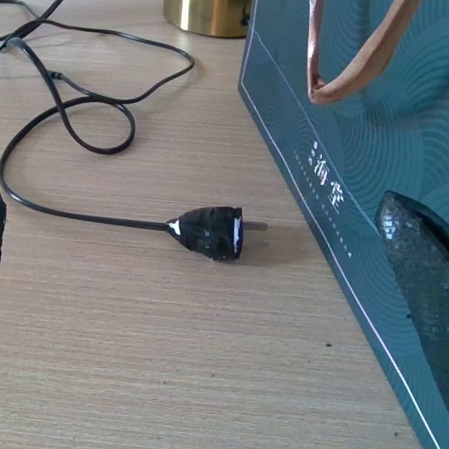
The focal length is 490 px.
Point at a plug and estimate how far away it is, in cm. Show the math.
Position in the image: (206, 229)
Endpoints: (216, 207), (216, 260)
Size in pixels = 260 - 207 = 53 px
True size ≈ 3.1 cm
Depth = focal length × true size / size in pixels = 490 × 3.1 / 53 = 28.7 cm
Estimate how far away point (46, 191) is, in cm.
33.1
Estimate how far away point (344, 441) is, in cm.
21.9
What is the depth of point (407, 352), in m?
0.22
